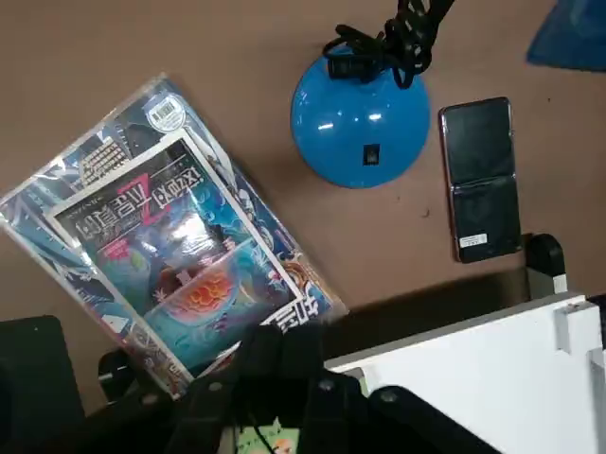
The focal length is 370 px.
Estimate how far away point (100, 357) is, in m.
0.39
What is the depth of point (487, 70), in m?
0.37
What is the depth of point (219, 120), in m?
0.36
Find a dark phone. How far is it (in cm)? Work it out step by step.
Location: (476, 132)
Edge pixels: (473, 102), (487, 257)
Size in the image = √((487 - 473)² + (257 - 102)²) = 156 px
True size ≈ 16.5 cm
Distance = focal length × true size / size in the image = 370 × 16.5 / 156 = 39.1 cm
